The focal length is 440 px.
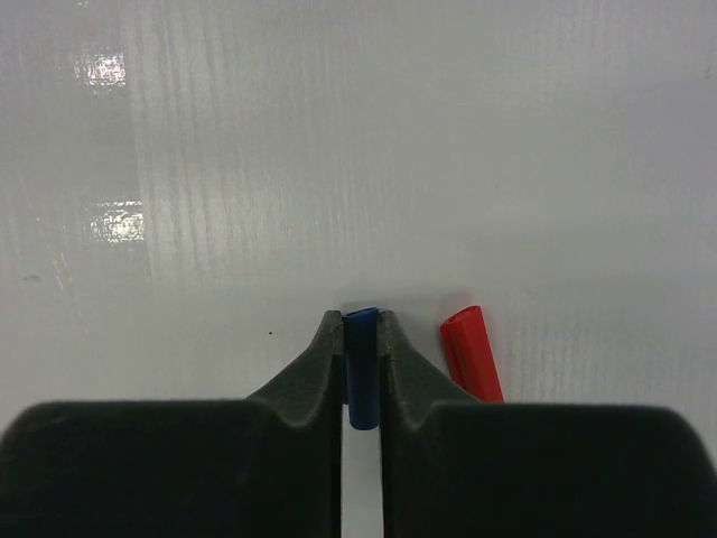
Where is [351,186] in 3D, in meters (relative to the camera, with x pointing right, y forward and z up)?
(-0.005, 0.143, 0.029)

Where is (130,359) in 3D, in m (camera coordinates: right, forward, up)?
(-0.086, 0.160, -0.031)

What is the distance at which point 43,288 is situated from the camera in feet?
0.518

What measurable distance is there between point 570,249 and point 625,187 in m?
0.025

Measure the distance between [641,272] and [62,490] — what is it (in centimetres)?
15.7

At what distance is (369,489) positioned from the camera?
162 millimetres

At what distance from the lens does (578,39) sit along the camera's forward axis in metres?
0.130

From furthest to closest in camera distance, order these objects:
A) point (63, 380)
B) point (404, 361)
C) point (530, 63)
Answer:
point (63, 380), point (530, 63), point (404, 361)

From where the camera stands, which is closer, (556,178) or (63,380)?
(556,178)

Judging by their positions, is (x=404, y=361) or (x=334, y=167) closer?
(x=404, y=361)

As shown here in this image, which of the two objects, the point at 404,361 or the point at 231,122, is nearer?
the point at 404,361

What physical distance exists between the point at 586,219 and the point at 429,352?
2.63 inches

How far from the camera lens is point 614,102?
0.133 m

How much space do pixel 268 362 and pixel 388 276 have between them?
5.3 cm

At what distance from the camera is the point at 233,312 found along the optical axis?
0.505 feet

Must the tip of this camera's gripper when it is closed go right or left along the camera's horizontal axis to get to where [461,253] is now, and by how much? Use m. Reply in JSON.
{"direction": "right", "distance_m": 0.032}

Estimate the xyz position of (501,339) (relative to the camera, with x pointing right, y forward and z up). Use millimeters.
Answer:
(46, 149, -22)

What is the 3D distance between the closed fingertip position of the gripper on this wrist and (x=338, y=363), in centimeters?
4.8

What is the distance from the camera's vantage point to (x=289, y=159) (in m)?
0.143

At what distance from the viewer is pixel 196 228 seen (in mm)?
150

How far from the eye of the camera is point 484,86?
0.442 feet

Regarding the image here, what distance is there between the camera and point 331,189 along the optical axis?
0.144m

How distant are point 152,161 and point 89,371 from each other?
3.23 inches

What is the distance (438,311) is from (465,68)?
7.7 cm

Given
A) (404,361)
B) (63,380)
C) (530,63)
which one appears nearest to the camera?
(404,361)

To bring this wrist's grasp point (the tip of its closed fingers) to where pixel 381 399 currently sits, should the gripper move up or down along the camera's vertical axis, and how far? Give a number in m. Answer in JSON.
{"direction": "down", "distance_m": 0.021}

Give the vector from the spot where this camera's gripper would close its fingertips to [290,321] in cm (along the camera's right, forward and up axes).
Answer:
(-2.5, 0.3, 0.0)
